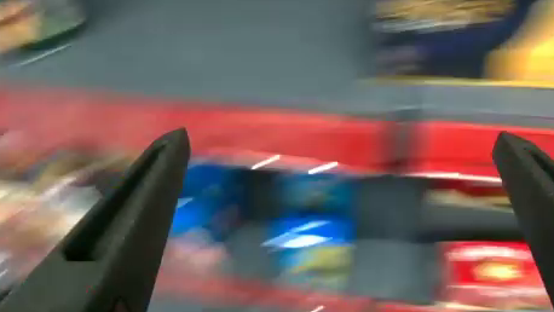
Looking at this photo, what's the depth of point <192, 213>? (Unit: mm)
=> 510 millimeters
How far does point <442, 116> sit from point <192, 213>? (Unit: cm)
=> 36.9 centimeters
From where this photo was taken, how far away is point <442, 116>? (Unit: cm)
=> 21.4 centimeters
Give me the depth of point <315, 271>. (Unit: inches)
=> 20.8 inches
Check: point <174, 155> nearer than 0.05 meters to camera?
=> No
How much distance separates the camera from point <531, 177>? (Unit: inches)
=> 3.7 inches
